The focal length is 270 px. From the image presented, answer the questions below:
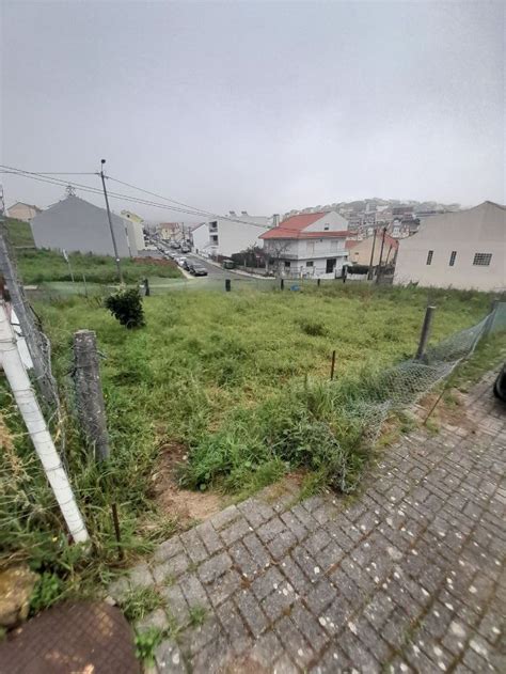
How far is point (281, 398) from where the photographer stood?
317 cm

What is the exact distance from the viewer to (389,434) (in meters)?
2.92

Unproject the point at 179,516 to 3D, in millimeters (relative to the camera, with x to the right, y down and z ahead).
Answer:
(-541, 1327, 1994)

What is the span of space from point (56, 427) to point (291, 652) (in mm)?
1923

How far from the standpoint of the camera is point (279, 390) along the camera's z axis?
3.74 meters

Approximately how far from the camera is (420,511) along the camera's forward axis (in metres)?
2.05

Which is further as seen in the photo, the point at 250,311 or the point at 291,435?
the point at 250,311

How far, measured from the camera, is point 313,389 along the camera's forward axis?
2941 millimetres

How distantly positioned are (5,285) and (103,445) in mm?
1313

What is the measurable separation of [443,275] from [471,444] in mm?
19930

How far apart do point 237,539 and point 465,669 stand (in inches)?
49.0

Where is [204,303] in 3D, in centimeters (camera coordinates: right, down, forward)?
(-157, -107, 871)

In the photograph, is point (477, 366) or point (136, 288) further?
point (136, 288)

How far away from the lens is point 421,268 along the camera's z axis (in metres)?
19.5

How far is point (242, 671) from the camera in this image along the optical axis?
1.22m

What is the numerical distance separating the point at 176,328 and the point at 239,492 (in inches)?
175

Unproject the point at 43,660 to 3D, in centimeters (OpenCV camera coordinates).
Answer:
(-92, 141, 118)

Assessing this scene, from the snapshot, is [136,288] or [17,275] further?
[136,288]

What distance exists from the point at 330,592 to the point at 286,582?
0.25 m

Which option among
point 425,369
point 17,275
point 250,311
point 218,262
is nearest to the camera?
point 17,275

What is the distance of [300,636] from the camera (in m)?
1.36

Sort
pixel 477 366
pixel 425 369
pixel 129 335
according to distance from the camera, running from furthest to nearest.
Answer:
pixel 129 335
pixel 477 366
pixel 425 369

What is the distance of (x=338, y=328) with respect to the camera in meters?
6.42
